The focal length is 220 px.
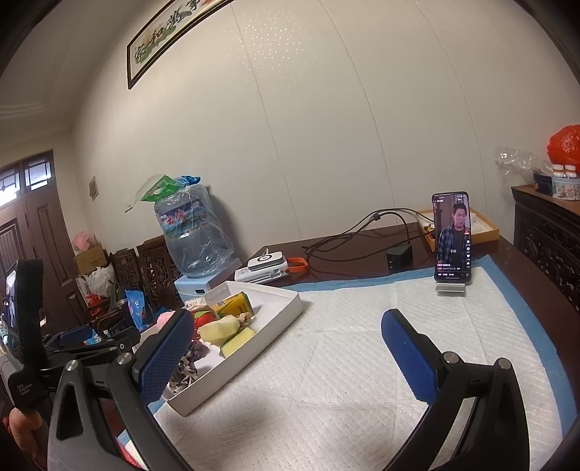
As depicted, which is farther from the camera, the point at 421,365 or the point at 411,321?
the point at 411,321

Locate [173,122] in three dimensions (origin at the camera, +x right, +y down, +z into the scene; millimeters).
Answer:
(-620, -664, 963)

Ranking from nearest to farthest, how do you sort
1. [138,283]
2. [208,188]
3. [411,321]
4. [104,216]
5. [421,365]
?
1. [421,365]
2. [411,321]
3. [208,188]
4. [138,283]
5. [104,216]

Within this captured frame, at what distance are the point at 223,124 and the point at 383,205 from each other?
2.490 feet

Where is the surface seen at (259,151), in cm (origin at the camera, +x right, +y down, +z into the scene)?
(-11.8, -38.7, 86.0)

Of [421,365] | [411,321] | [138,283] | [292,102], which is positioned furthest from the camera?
[138,283]

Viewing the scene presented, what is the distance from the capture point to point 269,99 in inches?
29.87

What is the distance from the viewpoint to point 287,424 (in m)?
0.195

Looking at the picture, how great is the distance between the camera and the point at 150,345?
7.5cm

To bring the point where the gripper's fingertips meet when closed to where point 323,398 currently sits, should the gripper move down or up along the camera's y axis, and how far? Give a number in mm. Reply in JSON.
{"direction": "down", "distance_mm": 148}

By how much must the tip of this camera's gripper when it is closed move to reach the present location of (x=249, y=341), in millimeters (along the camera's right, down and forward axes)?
(-58, 110, 185)

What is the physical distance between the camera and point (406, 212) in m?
0.725

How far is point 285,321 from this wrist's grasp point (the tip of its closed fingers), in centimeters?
26.8

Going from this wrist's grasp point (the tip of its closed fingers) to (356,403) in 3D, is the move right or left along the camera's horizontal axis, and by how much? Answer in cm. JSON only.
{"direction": "right", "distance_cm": 7.7}

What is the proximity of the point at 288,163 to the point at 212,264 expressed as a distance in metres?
0.516

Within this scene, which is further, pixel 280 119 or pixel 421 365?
pixel 280 119

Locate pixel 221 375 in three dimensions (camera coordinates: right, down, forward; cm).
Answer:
(-9.5, 18.6, 27.1)

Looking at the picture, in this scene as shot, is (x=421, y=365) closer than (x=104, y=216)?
Yes

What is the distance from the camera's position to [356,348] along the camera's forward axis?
0.286 meters

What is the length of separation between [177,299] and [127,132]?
1.236 m

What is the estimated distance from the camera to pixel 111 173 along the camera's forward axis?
4.467 ft

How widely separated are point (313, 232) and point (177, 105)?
98.2 cm

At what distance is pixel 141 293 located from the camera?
0.965m

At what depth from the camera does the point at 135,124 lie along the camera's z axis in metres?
1.078

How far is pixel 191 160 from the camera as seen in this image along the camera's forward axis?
3.290 ft

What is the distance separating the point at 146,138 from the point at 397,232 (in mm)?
1452

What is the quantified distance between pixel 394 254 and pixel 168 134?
122.7 centimetres
